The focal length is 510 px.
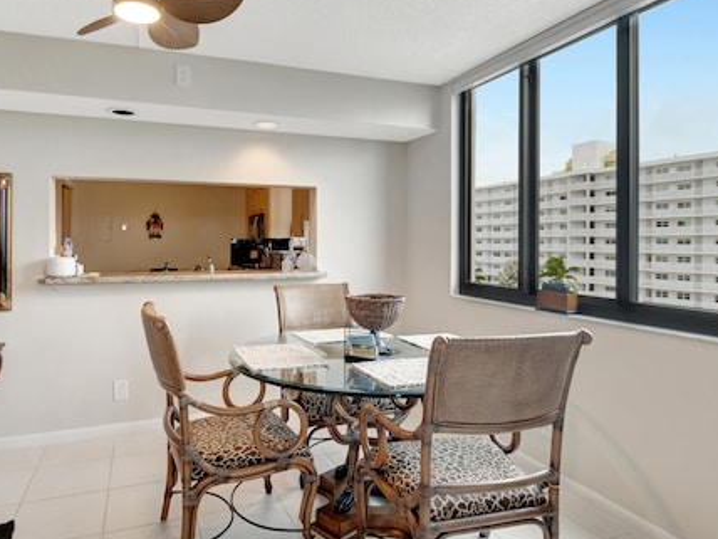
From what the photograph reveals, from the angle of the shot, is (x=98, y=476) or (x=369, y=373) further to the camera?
(x=98, y=476)

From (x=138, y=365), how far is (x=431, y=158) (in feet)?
8.38

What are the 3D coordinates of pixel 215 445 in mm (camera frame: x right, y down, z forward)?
(-571, 694, 2005)

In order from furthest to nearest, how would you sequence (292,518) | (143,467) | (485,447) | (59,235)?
(59,235) > (143,467) > (292,518) > (485,447)

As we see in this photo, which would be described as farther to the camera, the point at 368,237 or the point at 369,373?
the point at 368,237

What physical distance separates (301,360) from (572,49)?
2194 millimetres

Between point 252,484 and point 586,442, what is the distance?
171 centimetres

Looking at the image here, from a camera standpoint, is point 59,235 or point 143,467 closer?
point 143,467

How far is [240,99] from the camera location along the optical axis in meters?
3.08

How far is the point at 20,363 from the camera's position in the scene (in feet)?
10.1

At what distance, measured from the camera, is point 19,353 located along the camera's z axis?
307 cm

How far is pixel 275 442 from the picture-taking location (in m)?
2.09

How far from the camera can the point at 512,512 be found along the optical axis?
5.65ft

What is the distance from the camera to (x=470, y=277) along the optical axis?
3645mm

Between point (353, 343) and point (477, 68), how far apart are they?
2.06 metres

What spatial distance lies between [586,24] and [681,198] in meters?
0.99

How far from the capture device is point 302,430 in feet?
6.50

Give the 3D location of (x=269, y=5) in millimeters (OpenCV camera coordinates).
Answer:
(-437, -1272, 2406)

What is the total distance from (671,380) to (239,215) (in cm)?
563

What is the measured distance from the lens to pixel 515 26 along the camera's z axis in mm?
2758

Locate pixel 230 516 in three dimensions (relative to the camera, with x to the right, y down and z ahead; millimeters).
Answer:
(-602, 1143, 2377)

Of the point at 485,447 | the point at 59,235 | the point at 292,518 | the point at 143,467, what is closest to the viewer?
the point at 485,447

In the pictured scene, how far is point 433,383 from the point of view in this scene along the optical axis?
1.56m
